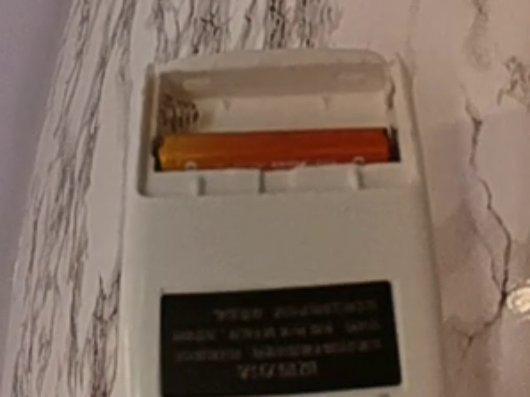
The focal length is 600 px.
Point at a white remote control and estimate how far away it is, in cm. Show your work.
Pixel: (281, 250)
Opposite edges: (119, 317), (441, 306)
Span in pixels = sqrt((441 - 119)^2 + (317 - 306)^2) = 322 px
Real span ≈ 5.2 cm
Distance = focal length * real span / span in pixels = 600 * 5.2 / 322 = 9.7 cm
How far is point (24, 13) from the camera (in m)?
0.647
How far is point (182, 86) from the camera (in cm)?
11.8
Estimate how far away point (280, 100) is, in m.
0.120
